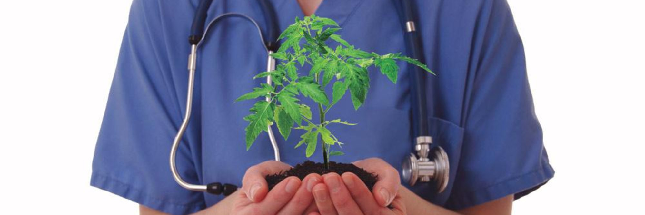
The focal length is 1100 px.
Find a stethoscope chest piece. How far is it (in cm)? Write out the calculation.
Location: (427, 166)
Opposite edges: (405, 157), (449, 175)
Span in pixels = √((449 - 405)² + (175 - 157)²) = 48 px
Real span ≈ 5.4 cm
Distance = focal length × real span / span in pixels = 1100 × 5.4 / 48 = 123.8 cm
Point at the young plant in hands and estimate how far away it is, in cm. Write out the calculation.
Location: (313, 82)
Opposite edges: (245, 138), (398, 53)
Span in pixels = √((398 - 245)² + (138 - 53)²) = 175 px
Real span ≈ 17.3 cm
Distance = focal length × real span / span in pixels = 1100 × 17.3 / 175 = 108.7 cm
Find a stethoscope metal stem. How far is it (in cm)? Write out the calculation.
Location: (185, 123)
Opposite edges: (182, 186), (193, 44)
Span in pixels = √((193 - 182)² + (186 - 44)²) = 142 px
Real span ≈ 17.0 cm
Distance = focal length × real span / span in pixels = 1100 × 17.0 / 142 = 131.7 cm
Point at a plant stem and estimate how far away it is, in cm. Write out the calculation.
Location: (322, 124)
Opposite edges: (317, 74), (326, 169)
Span in pixels = √((326 - 317)² + (169 - 74)²) = 95 px
Real span ≈ 9.9 cm
Distance = focal length × real span / span in pixels = 1100 × 9.9 / 95 = 114.6 cm
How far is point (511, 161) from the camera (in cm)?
137.3
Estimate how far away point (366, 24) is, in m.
1.369
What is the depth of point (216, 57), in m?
1.360
